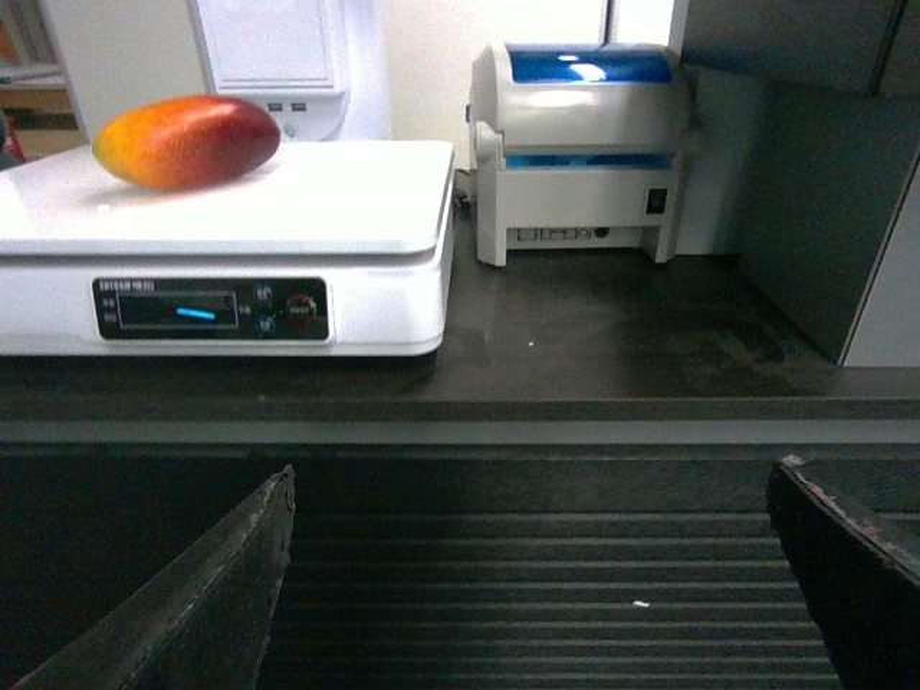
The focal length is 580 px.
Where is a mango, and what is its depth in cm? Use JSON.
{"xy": [189, 141], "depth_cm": 37.2}
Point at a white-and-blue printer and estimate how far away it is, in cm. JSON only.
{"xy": [578, 151], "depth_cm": 45.9}
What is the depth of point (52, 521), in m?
0.370
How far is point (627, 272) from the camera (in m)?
0.501
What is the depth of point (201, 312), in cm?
32.1
